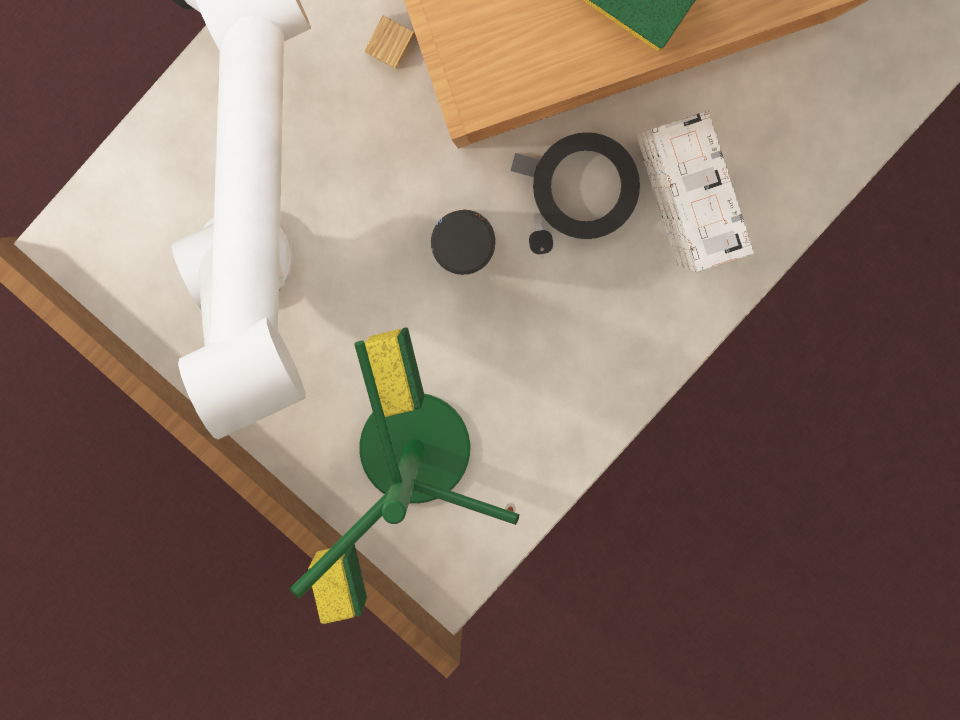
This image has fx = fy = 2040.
how far apart the sponge @ (395, 371) and the jar @ (463, 242)
About 0.25 m, straight-line.
What's the camera depth reading for the spot at (344, 15)?
The depth is 2.18 m.
What depth would a depth sensor at the camera report for the box @ (695, 193)?
I'd say 1.98 m.
So how far away from us is the jar @ (463, 242) in this picture?
Around 2.07 m.
